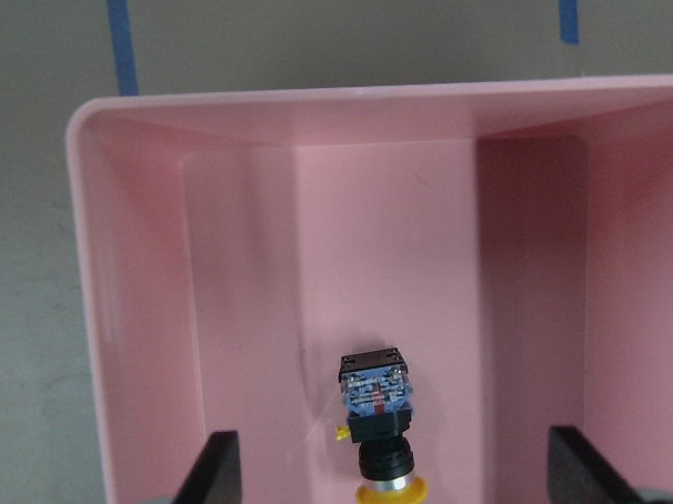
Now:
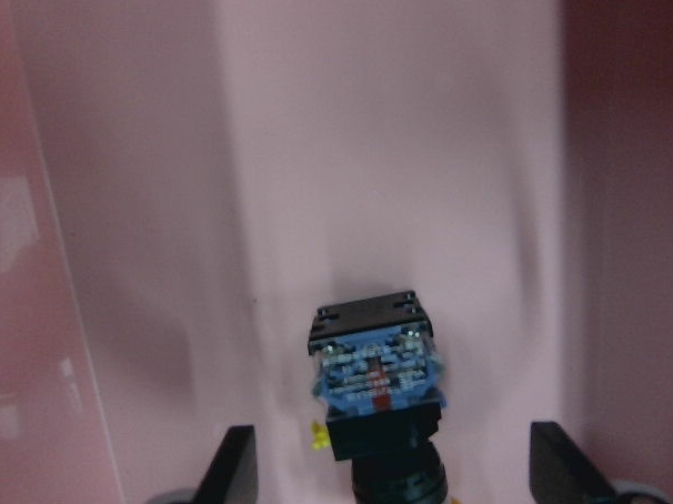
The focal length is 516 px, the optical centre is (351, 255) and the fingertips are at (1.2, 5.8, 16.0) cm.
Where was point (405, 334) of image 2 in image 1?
[393, 371]
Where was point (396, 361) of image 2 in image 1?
[388, 385]
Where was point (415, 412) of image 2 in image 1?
[397, 415]
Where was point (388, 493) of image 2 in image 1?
[381, 462]
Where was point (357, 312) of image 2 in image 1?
[365, 359]
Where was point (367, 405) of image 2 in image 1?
[371, 410]
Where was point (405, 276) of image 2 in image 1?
[392, 340]
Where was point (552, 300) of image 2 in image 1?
[475, 355]
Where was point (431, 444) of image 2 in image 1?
[405, 438]
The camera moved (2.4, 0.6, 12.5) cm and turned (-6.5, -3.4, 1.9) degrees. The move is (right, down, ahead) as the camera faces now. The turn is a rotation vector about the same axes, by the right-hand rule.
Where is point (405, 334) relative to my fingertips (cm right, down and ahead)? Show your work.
Same point in image 1: (393, 371)
Lens distortion: small
Corrected for the turn = (393, 371) rotated by (6.5, 3.4, -1.9) degrees = (426, 309)
Parallax in y = 309 − 334 = -25 px
Pixels from centre = 309 − 255 = 54 px
Depth = (focal length × move down − pixels from centre × move ahead) ÷ parallax = (516 × 0.6 − 54 × 12.5) ÷ (-25) = (309.6 − 675) ÷ (-25) = -365.4 ÷ (-25) = 14.6 cm
Right of the camera = (x − centre x) × depth ÷ focal length = (405 − 351) × 14.6 ÷ 516 = 1.5 cm
Down from the camera = (y − centre y) × depth ÷ focal length = (334 − 255) × 14.6 ÷ 516 = 2.2 cm
Offset = (right, down, depth) − fingertips = (1.5, 2.2, 14.6) − (1.2, 5.8, 16.0) = (0.3, -3.6, -1.4) cm
If I closed now, would that point be between the fingertips? no
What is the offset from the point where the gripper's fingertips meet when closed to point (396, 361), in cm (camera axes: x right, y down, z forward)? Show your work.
Same point in image 1: (388, 385)
Lens distortion: small
Corrected for the turn = (388, 385) rotated by (6.5, 3.4, -1.9) degrees = (421, 323)
Parallax in y = 323 − 361 = -38 px
Pixels from centre = 323 − 255 = 68 px
Depth = (focal length × move down − pixels from centre × move ahead) ÷ parallax = (516 × 0.6 − 68 × 12.5) ÷ (-38) = (309.6 − 850) ÷ (-38) = -540.4 ÷ (-38) = 14.2 cm
Right of the camera = (x − centre x) × depth ÷ focal length = (396 − 351) × 14.2 ÷ 516 = 1.2 cm
Down from the camera = (y − centre y) × depth ÷ focal length = (361 − 255) × 14.2 ÷ 516 = 2.9 cm
Offset = (right, down, depth) − fingertips = (1.2, 2.9, 14.2) − (1.2, 5.8, 16.0) = (0.0, -2.9, -1.8) cm
If I closed now, would that point be between the fingertips? no
